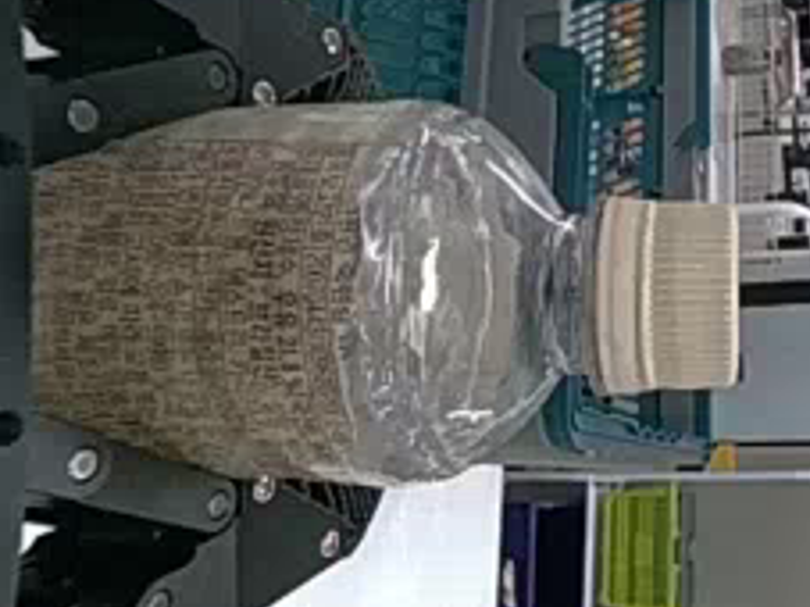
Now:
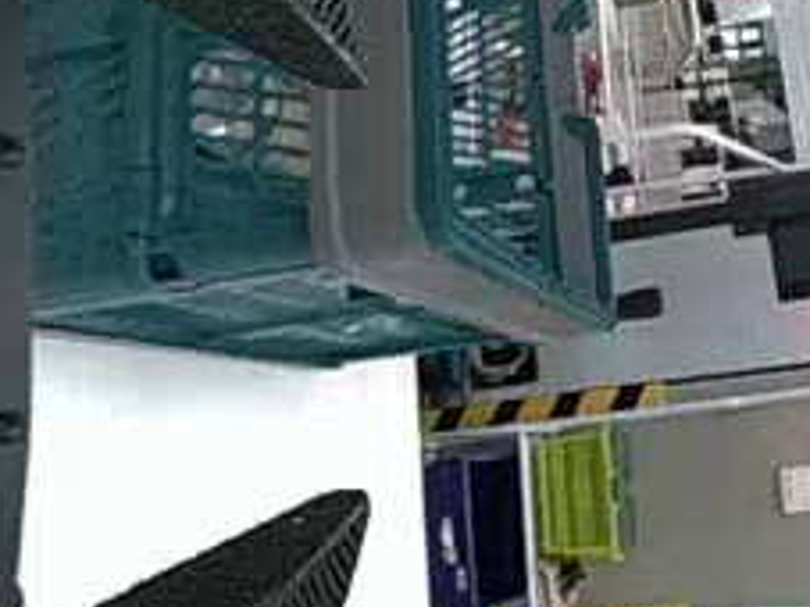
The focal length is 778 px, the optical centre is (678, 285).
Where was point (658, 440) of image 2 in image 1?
[724, 504]
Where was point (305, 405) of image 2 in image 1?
[398, 500]
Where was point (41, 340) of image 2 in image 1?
hidden
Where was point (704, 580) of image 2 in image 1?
out of view
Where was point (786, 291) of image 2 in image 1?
out of view
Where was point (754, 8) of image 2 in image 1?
out of view
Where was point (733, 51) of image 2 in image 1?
out of view
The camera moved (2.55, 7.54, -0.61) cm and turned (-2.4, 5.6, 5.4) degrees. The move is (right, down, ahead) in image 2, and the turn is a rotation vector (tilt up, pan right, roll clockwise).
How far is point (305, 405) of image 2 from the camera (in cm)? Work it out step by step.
Match in image 1: (398, 500)
Lens distortion: small
Without the rotation = (398, 500) rotated by (2.4, -5.6, -5.4) degrees = (334, 503)
Disparity in y = 503 − 405 = 98 px
Pixels from centre = 503 − 285 = 218 px
Depth = (focal length × move down − pixels from centre × move ahead) / disparity = (778 × 7.54 − 218 × (-0.61)) / 98 = (5866.12 − (-132.98)) / 98 = 5999.1 / 98 = 61.2 cm
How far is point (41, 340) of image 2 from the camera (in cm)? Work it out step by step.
Match in image 1: hidden, so can't triangulate
Depth by eye ≈ 40.1 cm
